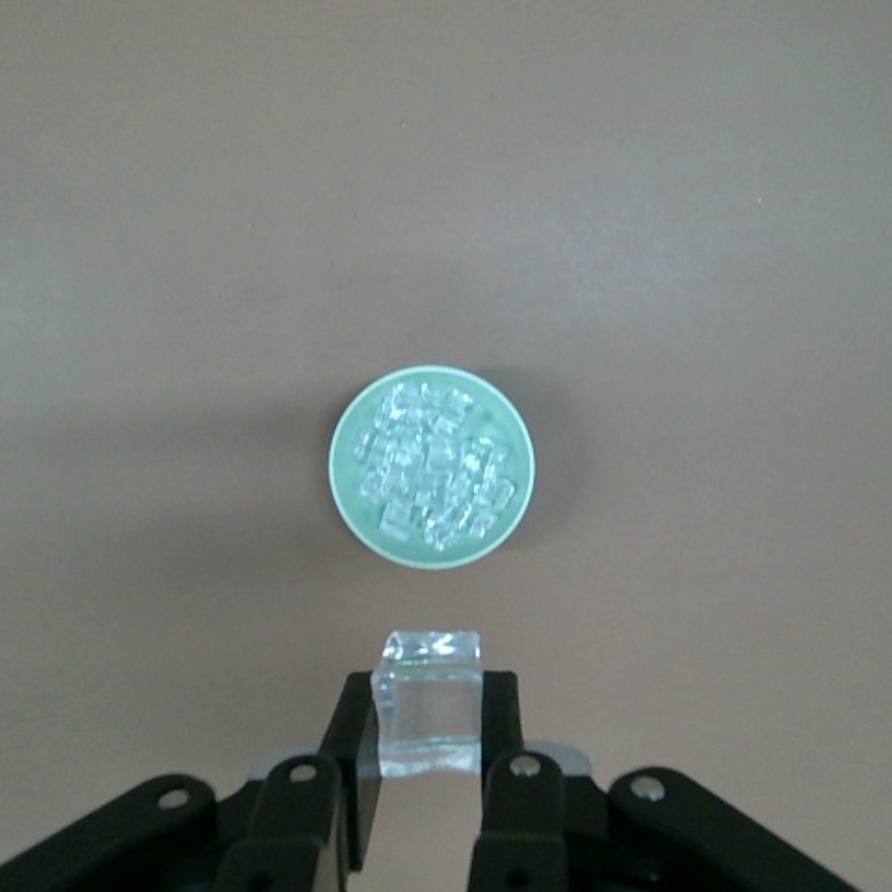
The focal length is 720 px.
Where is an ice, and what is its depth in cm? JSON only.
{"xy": [426, 682], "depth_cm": 14.2}
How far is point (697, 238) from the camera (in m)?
0.493
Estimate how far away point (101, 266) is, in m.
0.501
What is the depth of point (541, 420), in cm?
51.6
